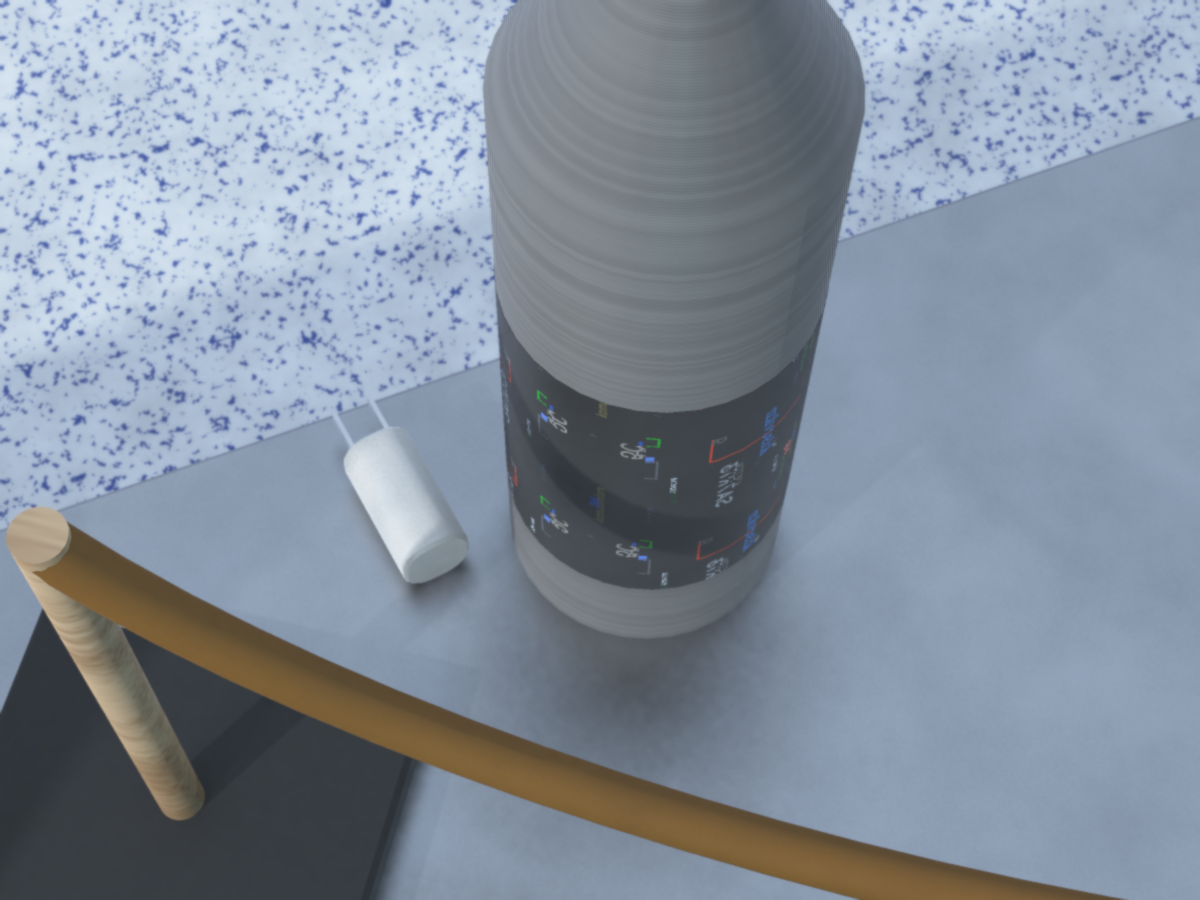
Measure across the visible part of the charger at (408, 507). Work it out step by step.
True size ≈ 5.0 cm
Edges: (368, 436), (444, 572)
Size in the image = √((444 − 368)² + (572 − 436)²) = 156 px
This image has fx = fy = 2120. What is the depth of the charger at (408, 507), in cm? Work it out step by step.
Distance from the camera = focal length × true size / size in the image = 2120 × 5.0 / 156 = 67.9 cm
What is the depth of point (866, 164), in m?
1.52
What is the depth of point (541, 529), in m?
0.64
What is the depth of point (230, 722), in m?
0.65
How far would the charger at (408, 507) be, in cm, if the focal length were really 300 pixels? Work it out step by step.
Distance from the camera = focal length × true size / size in the image = 300 × 5.0 / 156 = 9.6 cm
